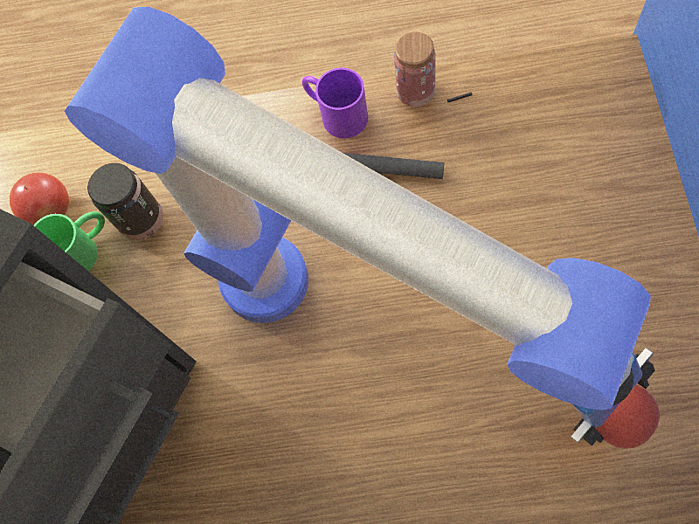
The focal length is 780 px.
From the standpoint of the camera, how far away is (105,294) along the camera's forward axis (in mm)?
795

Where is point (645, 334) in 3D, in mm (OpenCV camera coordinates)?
(399, 99, 1047)

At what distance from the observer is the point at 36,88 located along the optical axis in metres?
2.104

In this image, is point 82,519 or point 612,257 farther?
point 612,257

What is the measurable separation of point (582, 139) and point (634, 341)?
0.546m

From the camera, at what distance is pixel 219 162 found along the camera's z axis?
0.650m

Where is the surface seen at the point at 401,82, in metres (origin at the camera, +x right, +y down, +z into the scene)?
(0.077, -0.267, 1.154)

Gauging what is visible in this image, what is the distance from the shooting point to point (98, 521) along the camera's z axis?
0.977 metres

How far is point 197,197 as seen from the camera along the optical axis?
78.3 cm

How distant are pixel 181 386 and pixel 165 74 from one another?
0.533 metres

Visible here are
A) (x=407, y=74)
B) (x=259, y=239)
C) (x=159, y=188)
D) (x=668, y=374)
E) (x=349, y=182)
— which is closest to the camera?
(x=349, y=182)

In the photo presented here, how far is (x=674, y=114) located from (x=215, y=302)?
0.714 m

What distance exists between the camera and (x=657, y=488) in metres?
0.978

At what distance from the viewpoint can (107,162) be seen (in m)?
1.227

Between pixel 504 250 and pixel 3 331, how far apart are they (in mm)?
499

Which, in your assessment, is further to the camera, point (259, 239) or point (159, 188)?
point (159, 188)

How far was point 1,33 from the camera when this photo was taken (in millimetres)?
2183
